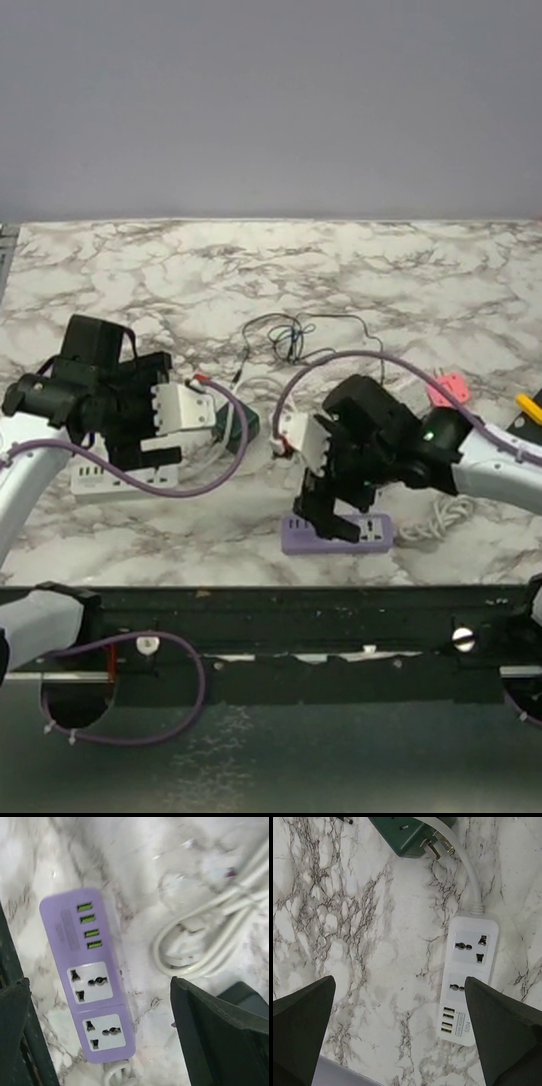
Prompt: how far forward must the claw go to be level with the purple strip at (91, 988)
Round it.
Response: about 0.03 m

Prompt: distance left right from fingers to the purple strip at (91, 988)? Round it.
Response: left 0.01 m

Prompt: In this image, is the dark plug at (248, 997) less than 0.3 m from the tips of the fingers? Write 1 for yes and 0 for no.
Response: 1

